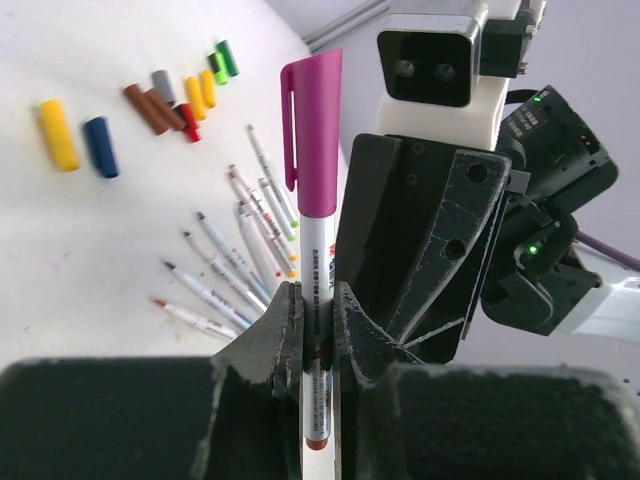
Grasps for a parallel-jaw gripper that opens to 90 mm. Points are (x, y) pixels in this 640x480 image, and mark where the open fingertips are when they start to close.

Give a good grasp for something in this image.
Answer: [[27, 137], [78, 142]]

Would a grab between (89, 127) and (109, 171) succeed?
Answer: No

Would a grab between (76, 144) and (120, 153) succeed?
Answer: Yes

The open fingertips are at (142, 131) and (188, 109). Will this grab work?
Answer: Yes

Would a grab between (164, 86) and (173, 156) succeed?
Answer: No

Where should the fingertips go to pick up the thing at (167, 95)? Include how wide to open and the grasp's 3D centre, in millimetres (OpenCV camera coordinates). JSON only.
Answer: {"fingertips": [[139, 128], [183, 101]], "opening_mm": 78, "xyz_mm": [-135, -112, 337]}

